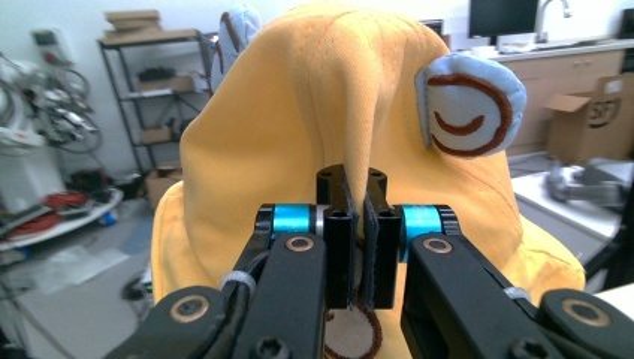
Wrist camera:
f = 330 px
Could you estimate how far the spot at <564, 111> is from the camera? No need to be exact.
About 243 cm.
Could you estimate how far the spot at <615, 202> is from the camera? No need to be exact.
About 173 cm.
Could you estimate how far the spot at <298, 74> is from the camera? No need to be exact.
About 12 cm.
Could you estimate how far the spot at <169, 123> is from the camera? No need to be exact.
About 288 cm.
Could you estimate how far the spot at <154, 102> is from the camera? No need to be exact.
About 284 cm.
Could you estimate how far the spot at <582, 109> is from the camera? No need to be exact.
About 238 cm.
